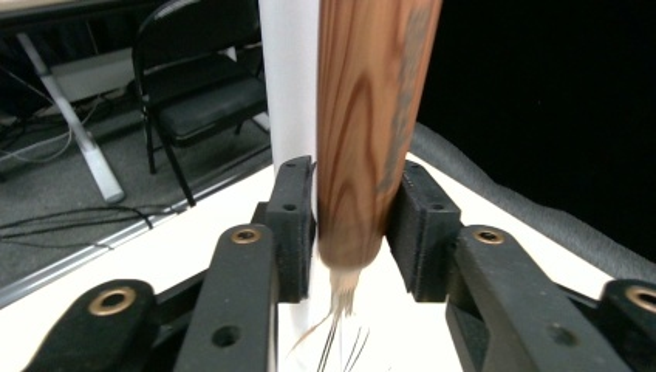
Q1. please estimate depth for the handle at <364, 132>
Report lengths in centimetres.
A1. 7.8

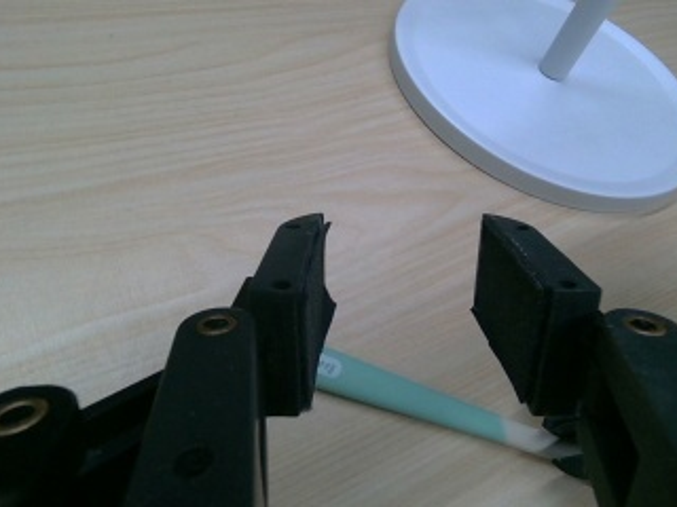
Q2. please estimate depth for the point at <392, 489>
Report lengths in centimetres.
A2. 15.0

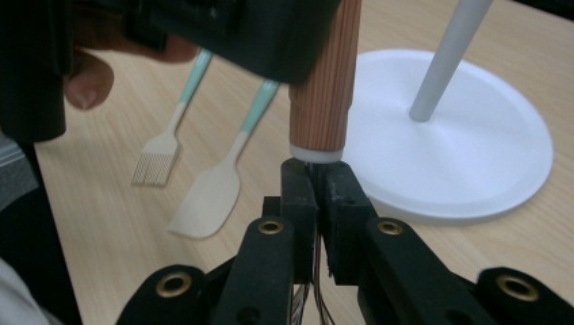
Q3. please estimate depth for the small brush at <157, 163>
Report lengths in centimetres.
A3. 25.4

